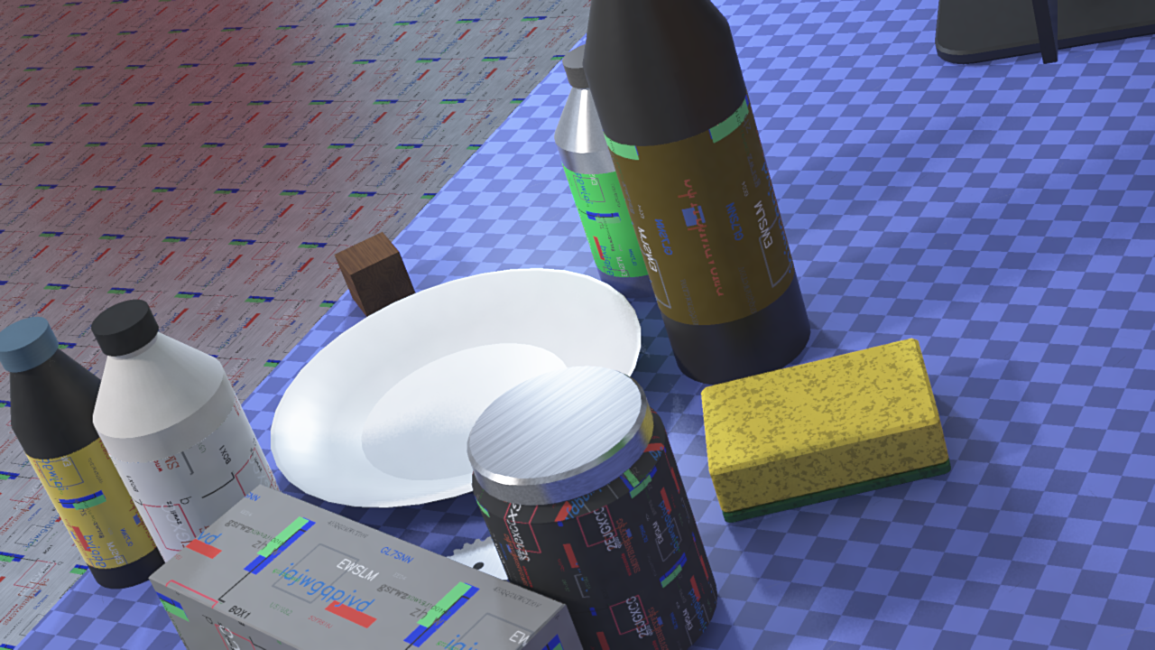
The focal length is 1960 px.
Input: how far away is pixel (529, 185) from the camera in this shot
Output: 51.2 inches
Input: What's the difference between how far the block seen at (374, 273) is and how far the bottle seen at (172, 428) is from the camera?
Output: 9.6 inches
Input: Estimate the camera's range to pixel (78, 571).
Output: 103.2 inches
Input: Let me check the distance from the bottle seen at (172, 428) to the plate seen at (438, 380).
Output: 8.1 inches
